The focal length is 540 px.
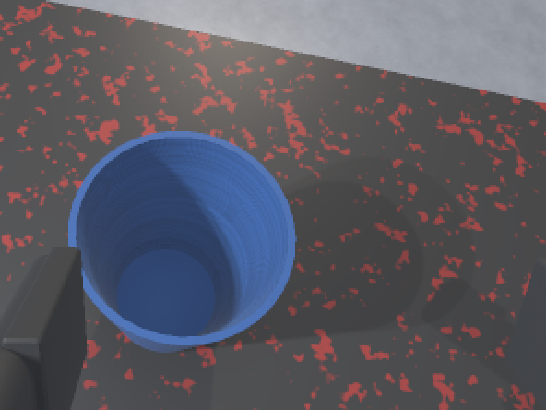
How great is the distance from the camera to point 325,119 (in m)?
0.378

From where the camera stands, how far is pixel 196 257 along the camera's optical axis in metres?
0.308

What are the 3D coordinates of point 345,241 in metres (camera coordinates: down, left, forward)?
(0.022, -0.043, 0.344)

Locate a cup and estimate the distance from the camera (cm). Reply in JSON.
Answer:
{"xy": [181, 239], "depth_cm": 29.7}

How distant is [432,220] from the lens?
36.5 cm

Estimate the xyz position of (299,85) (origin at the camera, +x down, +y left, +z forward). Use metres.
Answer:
(-0.082, -0.016, 0.384)

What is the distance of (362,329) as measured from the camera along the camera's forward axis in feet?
1.061

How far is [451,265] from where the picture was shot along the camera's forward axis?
0.355m

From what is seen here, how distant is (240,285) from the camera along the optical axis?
26.1 cm

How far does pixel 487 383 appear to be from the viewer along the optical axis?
33.0cm

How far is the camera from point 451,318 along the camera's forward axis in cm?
34.0
